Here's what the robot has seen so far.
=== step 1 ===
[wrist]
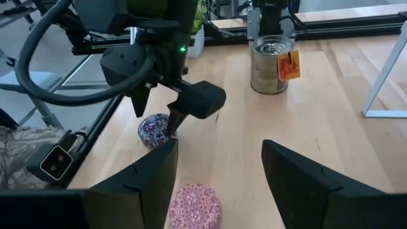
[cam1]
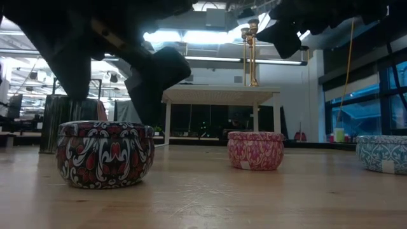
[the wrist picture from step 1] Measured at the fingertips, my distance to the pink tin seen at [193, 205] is 15.9 centimetres.
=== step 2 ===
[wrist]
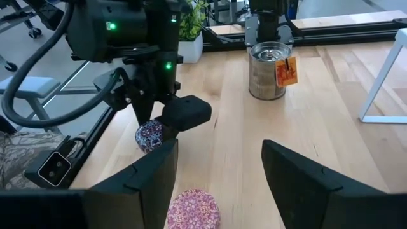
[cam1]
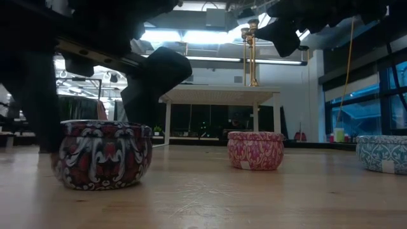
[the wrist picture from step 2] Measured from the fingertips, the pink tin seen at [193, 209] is 16.4 centimetres away.
